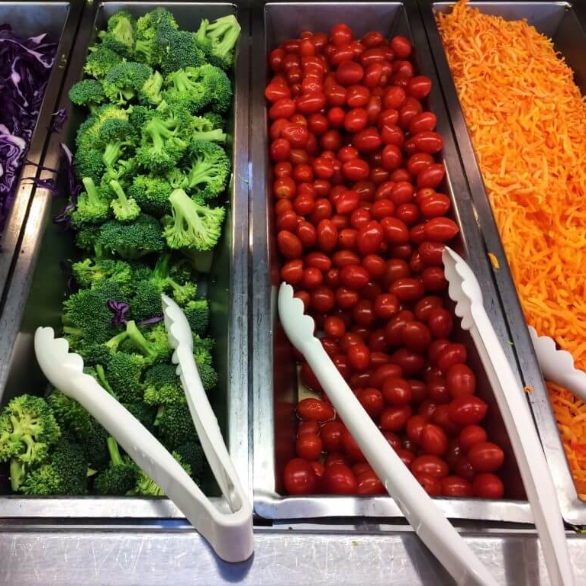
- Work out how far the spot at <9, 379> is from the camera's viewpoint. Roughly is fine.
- 58 centimetres
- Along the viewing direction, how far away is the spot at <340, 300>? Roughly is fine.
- 68 centimetres
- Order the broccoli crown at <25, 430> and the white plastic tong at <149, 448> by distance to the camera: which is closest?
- The white plastic tong
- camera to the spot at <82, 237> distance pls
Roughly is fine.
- 70 centimetres
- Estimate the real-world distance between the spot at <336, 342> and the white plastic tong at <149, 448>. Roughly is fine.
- 28 centimetres
